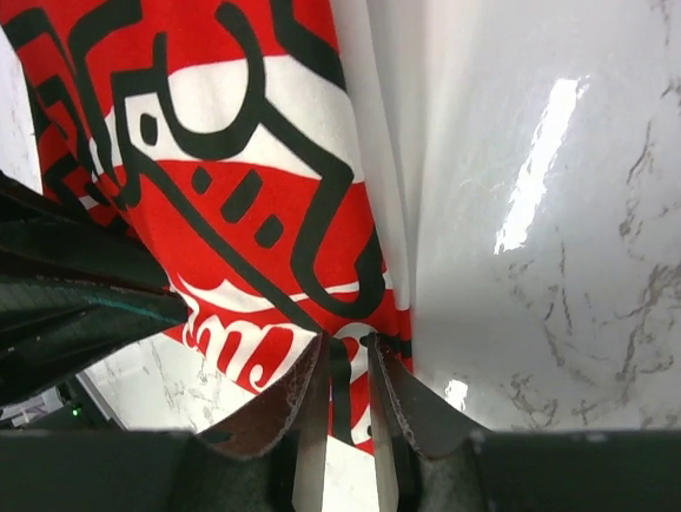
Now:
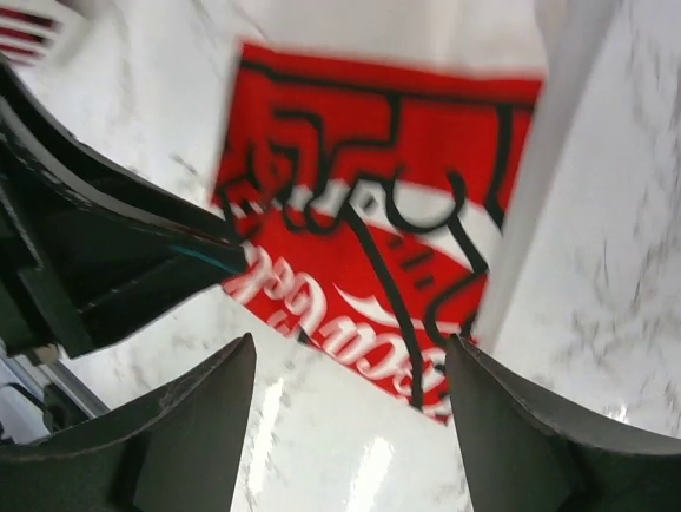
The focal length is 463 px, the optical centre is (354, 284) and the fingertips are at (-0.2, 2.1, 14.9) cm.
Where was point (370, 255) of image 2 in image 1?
[183, 211]
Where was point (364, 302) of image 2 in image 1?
[216, 290]
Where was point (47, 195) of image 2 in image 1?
out of view
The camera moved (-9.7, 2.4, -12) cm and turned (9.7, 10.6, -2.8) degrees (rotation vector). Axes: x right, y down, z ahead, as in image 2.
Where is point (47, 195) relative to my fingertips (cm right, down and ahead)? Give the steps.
In image 1: out of view, so can't triangulate
Depth by eye ≈ 15.6 cm
Right of the camera ≈ -10.5 cm
Down from the camera ≈ -3.0 cm
From the fingertips = (right, down, depth) - fingertips = (-10.5, -3.0, 15.6) - (-0.2, 2.1, 14.9) = (-10.3, -5.1, 0.7) cm
Between the fingers? no
